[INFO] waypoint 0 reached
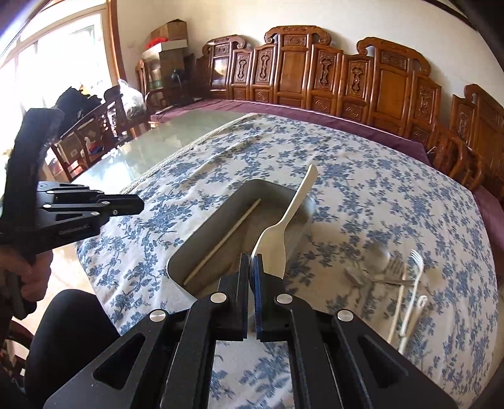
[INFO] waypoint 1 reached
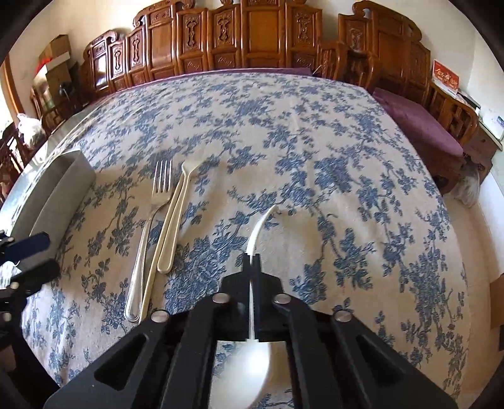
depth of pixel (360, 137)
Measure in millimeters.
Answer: 259 mm
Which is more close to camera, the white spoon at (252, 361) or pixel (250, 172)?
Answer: The white spoon at (252, 361)
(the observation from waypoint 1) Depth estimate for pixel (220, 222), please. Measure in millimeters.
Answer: 179 mm
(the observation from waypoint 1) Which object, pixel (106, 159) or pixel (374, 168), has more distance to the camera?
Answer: Pixel (106, 159)
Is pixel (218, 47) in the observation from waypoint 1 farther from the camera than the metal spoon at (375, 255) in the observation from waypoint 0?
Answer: Yes
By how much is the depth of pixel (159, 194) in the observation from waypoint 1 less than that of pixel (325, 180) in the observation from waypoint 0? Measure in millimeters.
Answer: 184 mm
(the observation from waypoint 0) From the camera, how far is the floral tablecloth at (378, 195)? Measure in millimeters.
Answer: 352 mm
